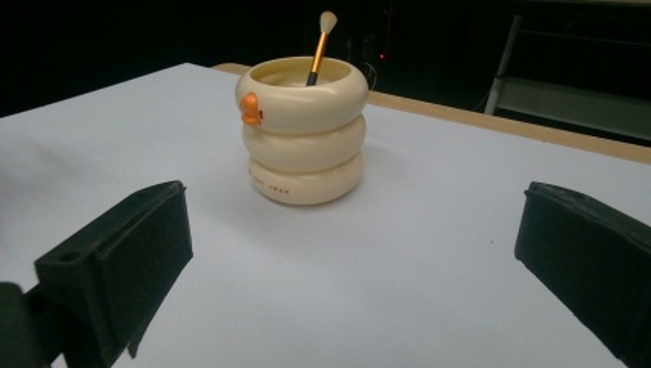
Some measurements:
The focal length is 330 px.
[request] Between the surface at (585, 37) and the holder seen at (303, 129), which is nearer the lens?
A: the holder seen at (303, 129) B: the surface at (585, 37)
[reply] A
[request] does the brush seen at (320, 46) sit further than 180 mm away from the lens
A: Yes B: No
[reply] A
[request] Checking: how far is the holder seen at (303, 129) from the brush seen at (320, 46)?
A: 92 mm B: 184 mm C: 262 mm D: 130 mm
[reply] A
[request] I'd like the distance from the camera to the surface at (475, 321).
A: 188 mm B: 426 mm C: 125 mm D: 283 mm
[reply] A
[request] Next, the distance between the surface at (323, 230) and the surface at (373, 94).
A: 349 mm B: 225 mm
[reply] A
